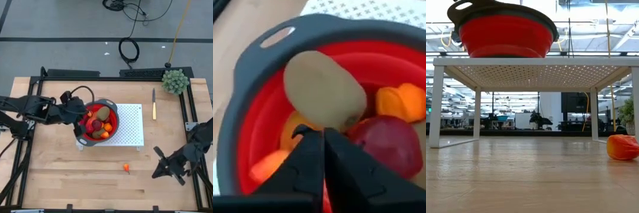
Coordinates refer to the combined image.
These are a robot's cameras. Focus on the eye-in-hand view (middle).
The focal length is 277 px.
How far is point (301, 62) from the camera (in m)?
0.21
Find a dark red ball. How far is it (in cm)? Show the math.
Pixel: (390, 147)
Edge pixels: (366, 121), (423, 164)
Span in the image = √((423 - 366)² + (164 - 121)²) = 71 px
Real span ≈ 4.3 cm
Distance = focal length × real span / span in the image = 277 × 4.3 / 71 = 16.8 cm
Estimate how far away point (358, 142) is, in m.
0.17
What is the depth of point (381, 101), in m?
0.22
